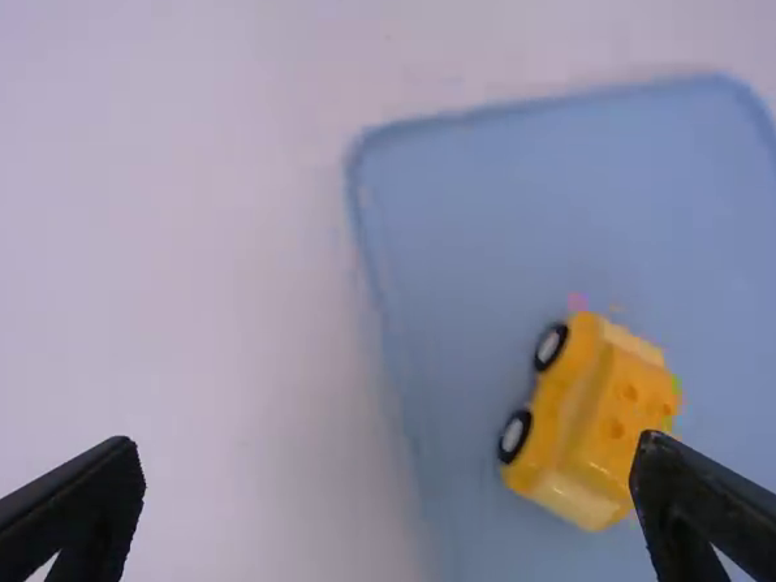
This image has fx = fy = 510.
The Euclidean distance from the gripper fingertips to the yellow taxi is 140 mm.
